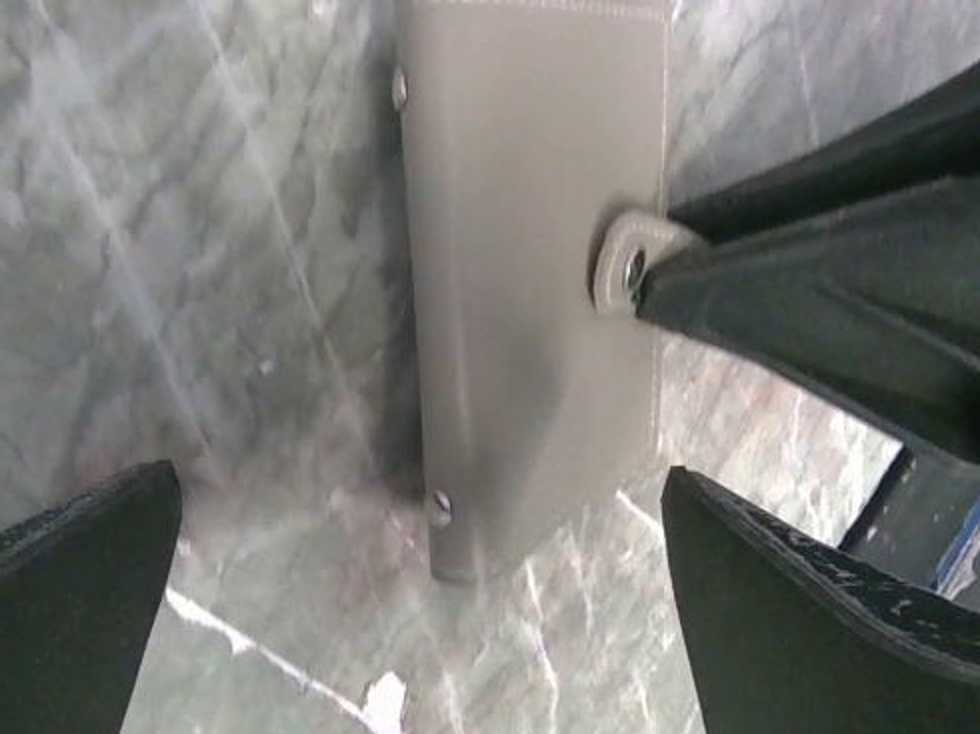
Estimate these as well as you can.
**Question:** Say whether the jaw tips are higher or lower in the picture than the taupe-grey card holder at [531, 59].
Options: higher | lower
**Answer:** lower

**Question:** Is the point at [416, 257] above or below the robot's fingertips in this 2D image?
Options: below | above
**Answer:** above

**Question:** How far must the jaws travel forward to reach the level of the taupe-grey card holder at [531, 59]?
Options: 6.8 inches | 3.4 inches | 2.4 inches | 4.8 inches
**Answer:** 2.4 inches

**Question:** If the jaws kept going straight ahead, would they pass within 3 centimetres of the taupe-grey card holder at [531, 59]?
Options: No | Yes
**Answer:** No

